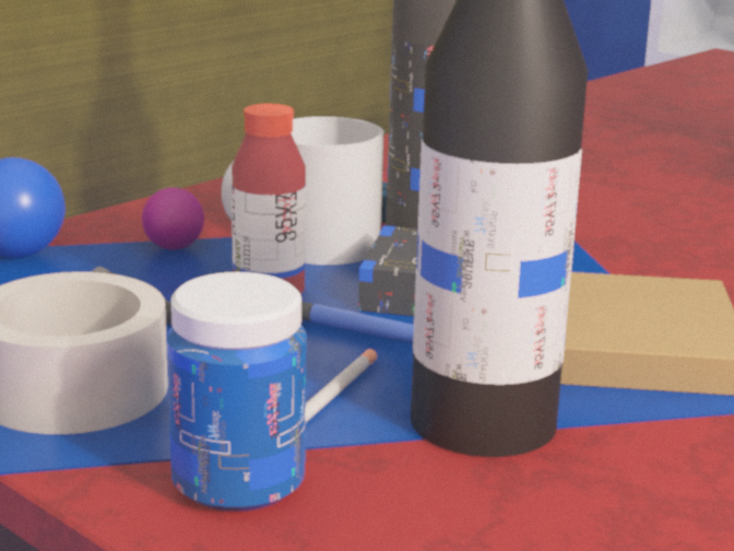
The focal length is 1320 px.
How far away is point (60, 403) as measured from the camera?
0.654 meters

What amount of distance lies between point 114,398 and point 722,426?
31.5 centimetres

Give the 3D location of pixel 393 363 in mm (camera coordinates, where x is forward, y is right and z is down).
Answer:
(749, 15, 50)

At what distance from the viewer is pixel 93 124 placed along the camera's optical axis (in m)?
1.317

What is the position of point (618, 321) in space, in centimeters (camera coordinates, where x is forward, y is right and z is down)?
(75.6, 14.4, 2.7)

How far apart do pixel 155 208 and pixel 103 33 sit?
0.466 metres

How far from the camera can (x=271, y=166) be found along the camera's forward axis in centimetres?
80.0

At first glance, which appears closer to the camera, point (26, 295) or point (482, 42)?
point (482, 42)

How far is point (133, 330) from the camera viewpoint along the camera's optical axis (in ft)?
2.177

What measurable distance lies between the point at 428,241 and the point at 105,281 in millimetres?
198

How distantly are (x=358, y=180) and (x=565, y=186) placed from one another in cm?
28.4

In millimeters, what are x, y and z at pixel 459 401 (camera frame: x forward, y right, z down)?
(643, 45, 62)

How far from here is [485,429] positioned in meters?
0.645

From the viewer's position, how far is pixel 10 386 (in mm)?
655

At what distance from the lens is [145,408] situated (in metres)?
0.683

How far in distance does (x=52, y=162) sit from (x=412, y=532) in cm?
81.2

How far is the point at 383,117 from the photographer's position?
1642mm

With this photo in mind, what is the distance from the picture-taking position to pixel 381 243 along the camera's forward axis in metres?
0.848

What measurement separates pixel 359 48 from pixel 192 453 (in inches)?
41.45
